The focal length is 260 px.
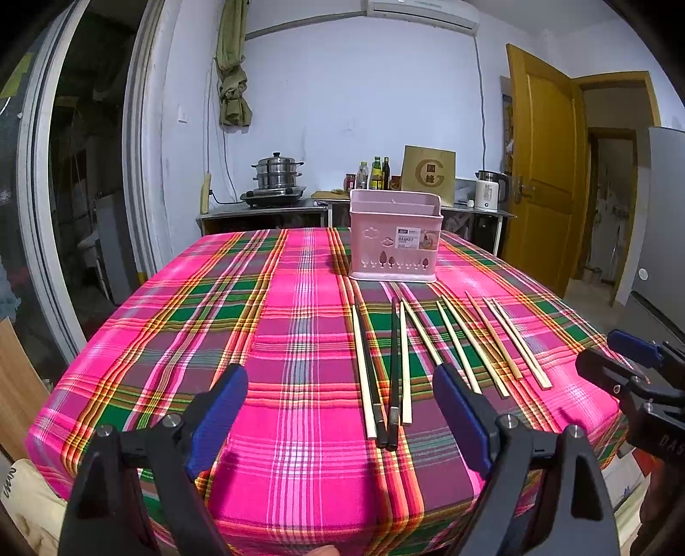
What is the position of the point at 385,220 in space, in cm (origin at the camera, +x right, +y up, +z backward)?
(7.0, 11.0, -37.9)

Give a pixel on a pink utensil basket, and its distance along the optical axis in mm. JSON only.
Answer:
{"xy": [394, 237], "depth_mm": 390}

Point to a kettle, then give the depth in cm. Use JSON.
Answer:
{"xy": [490, 192], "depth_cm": 121.6}

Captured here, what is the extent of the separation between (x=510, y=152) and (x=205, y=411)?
6.192 ft

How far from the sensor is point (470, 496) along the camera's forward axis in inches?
4.60

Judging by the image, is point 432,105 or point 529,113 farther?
point 432,105

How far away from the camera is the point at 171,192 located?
1.011 meters

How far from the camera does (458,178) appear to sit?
1402 mm

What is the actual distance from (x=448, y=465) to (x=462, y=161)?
1.931 m

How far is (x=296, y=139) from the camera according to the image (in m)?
1.526

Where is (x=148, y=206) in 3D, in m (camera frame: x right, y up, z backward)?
(-0.876, 0.404, -0.936)

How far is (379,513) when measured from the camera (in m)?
0.116

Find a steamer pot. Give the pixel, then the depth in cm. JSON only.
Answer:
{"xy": [278, 168], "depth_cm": 133.0}

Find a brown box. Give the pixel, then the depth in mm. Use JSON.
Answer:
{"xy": [428, 175], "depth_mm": 1210}

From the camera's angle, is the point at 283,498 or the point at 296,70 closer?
the point at 283,498

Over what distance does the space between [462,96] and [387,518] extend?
2.131 meters

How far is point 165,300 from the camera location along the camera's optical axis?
353mm

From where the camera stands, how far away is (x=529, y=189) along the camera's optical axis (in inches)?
49.07

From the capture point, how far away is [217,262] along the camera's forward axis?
1.652 ft

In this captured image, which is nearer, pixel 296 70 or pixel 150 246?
pixel 150 246

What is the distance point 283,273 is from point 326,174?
1.410 metres
